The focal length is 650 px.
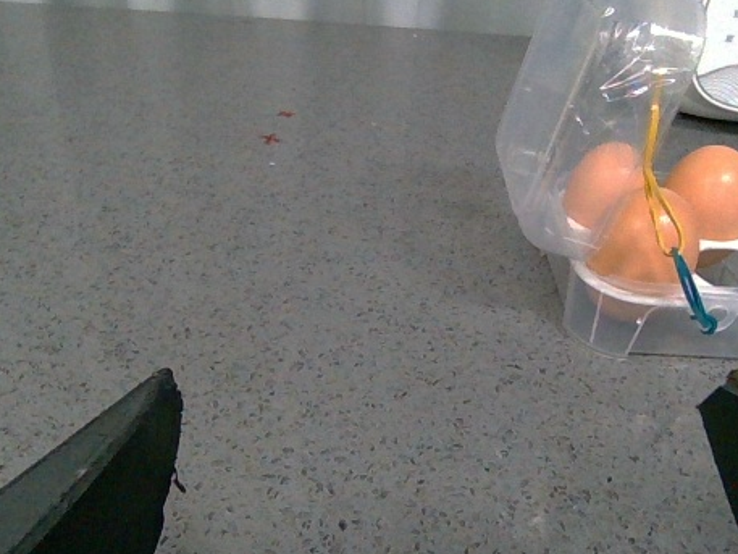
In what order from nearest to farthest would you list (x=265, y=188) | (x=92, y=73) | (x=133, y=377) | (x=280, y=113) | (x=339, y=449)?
(x=339, y=449), (x=133, y=377), (x=265, y=188), (x=280, y=113), (x=92, y=73)

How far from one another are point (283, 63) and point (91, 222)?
311mm

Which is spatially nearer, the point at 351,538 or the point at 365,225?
the point at 351,538

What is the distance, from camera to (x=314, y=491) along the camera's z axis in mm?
203

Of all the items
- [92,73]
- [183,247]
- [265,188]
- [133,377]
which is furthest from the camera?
[92,73]

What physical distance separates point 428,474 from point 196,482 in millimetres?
74

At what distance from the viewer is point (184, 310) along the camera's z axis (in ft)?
0.901

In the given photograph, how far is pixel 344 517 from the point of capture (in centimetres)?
19.5

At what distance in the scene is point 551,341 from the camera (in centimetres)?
26.8

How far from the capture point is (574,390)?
0.802ft

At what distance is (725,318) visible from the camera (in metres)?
0.240

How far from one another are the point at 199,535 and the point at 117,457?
0.399 feet

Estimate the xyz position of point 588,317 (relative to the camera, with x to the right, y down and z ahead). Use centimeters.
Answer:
(8.9, 1.6, 25.9)

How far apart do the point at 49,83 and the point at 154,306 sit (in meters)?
0.326

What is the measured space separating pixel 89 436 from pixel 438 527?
13.5 cm

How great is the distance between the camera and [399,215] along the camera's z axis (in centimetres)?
35.4

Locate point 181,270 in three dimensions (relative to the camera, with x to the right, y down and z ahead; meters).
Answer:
(-0.086, -0.003, 0.300)

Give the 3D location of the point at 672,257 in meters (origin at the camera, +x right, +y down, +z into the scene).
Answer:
(0.114, -0.007, 0.238)

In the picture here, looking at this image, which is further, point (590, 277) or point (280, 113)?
point (280, 113)

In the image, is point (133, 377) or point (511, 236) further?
point (511, 236)

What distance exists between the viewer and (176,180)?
37.8cm

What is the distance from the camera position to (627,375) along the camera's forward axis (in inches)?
9.95

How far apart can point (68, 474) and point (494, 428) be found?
0.566 feet
